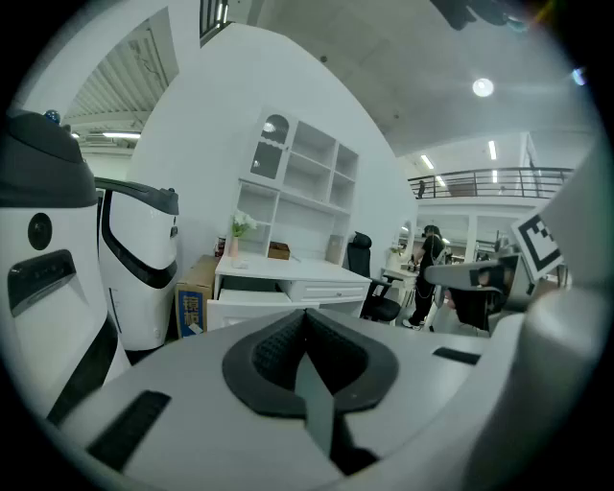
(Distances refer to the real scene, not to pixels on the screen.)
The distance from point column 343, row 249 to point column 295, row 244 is 0.45 meters.
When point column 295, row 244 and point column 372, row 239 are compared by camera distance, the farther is point column 372, row 239.
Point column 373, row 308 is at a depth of 1.16 meters.
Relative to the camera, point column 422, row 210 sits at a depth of 3.93 meters.
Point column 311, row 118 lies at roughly 1.20 meters from the camera.
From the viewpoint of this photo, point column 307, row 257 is 1.40 meters away.
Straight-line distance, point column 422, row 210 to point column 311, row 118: 4.66 meters.
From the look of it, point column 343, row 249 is 1.31 meters from the camera.
